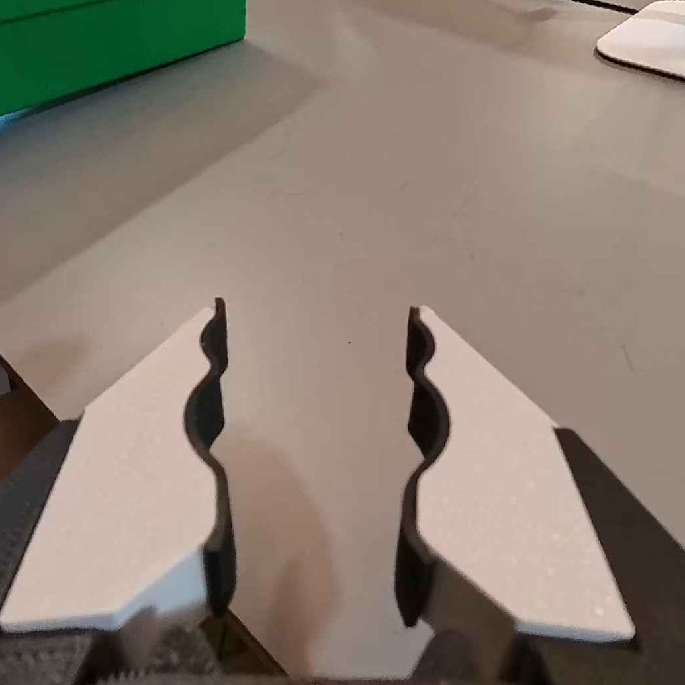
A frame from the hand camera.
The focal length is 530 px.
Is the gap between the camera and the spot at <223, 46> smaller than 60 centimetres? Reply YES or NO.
YES
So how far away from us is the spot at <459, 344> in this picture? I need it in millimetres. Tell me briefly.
The depth of the spot at <459, 344> is 114 millimetres.
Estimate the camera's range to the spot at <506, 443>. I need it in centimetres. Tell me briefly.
The distance from the camera to the spot at <506, 443> is 8.8 centimetres.
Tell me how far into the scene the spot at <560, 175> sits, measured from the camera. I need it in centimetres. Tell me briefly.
The range from the camera to the spot at <560, 175> is 32.2 centimetres.
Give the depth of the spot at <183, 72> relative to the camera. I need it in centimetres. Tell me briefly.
Along the camera's viewing axis, the spot at <183, 72> is 41.1 centimetres out.
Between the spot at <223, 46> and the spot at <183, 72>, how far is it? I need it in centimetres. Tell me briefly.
Measured point to point, the spot at <183, 72> and the spot at <223, 46> are 5.8 centimetres apart.
